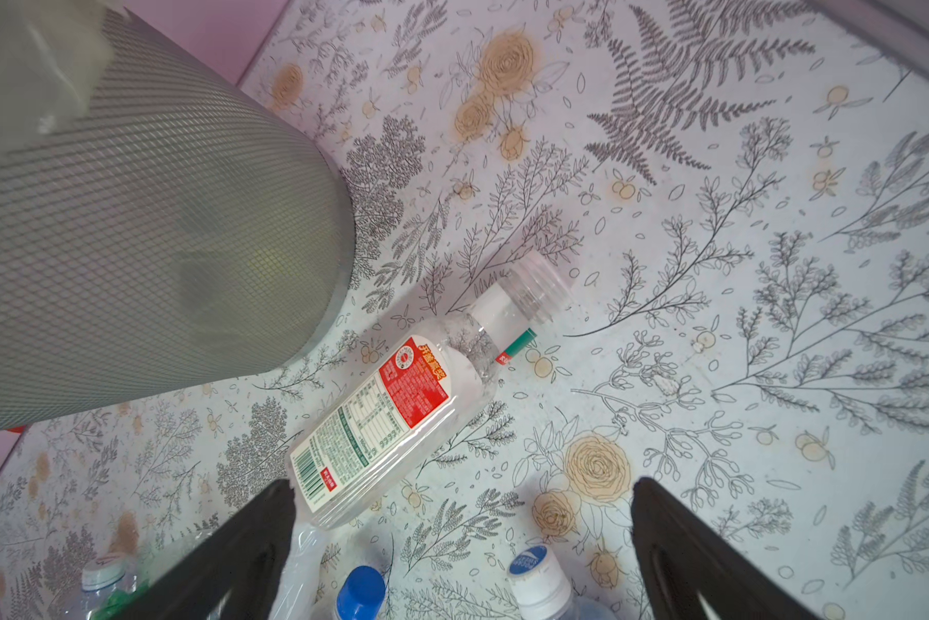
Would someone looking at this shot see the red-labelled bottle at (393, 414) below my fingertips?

no

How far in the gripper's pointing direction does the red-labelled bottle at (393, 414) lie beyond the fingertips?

9.0 cm

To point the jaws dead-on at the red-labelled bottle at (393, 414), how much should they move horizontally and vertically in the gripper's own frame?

left: 3.9 cm and down: 5.6 cm

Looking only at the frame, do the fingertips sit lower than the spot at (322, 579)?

no

